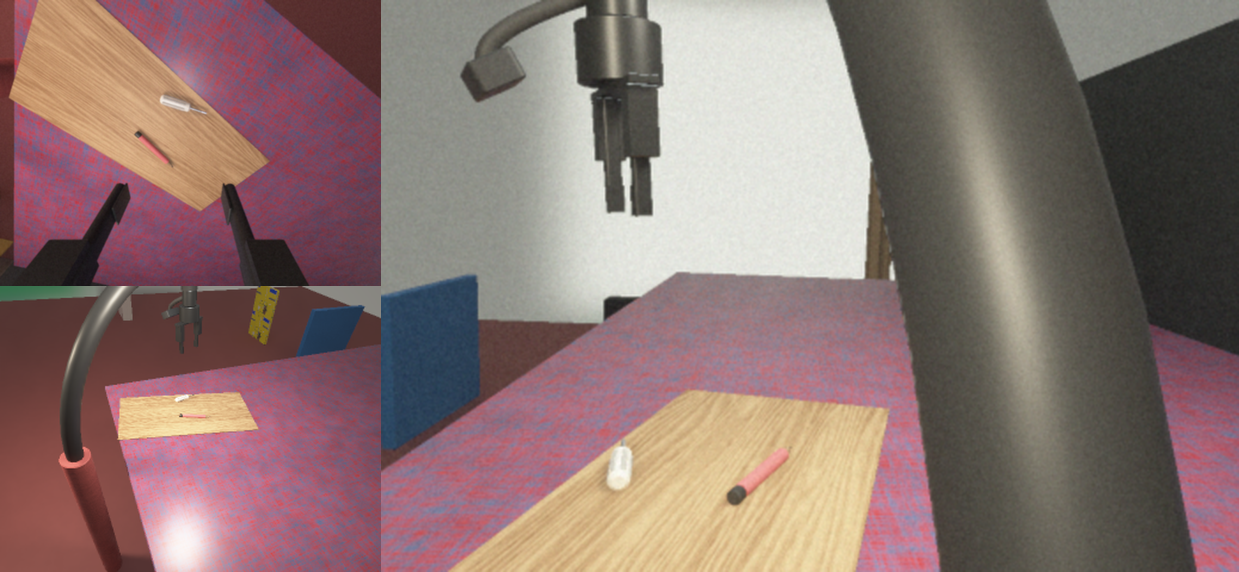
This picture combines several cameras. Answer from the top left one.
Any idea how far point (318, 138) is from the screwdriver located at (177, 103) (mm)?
317 mm

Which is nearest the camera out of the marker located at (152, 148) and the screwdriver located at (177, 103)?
the screwdriver

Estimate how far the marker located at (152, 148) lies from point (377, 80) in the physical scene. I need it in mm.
1513 mm

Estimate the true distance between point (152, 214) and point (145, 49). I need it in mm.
428 mm

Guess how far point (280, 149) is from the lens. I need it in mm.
358 mm

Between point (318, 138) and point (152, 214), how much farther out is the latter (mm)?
128 mm

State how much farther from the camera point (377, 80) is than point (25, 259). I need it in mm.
403 mm

